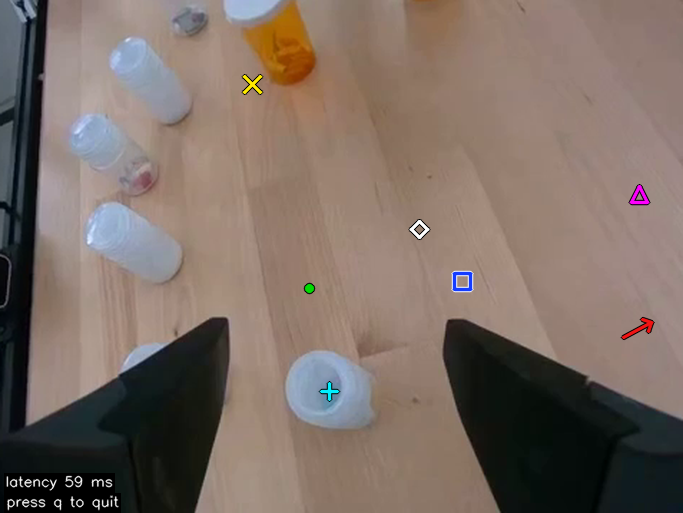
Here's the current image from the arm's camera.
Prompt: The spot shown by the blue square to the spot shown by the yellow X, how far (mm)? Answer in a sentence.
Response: The segment joining the spot shown by the blue square and the spot shown by the yellow X has a length of 218 millimetres.

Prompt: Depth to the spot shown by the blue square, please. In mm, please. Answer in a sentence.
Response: The spot shown by the blue square lies at roughly 261 millimetres from the camera.

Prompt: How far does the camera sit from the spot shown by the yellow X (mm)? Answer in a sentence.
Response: The distance between the camera and the spot shown by the yellow X comes out to 351 millimetres.

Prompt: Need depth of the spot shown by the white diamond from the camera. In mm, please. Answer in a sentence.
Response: As far as I can tell, the spot shown by the white diamond is 277 millimetres from the camera.

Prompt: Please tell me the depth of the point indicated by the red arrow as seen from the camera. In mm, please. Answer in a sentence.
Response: Looking through the camera, the point indicated by the red arrow is about 233 millimetres away.

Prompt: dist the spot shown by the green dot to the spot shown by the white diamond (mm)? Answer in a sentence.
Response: The segment joining the spot shown by the green dot and the spot shown by the white diamond has a length of 74 millimetres.

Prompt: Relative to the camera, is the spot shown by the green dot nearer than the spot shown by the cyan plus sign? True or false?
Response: False.

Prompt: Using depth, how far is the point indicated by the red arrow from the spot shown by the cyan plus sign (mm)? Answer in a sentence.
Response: The point indicated by the red arrow and the spot shown by the cyan plus sign sit about 157 millimetres from each other.

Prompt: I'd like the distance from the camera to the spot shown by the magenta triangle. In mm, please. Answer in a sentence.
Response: The z-distance from the camera to the spot shown by the magenta triangle is 255 millimetres.

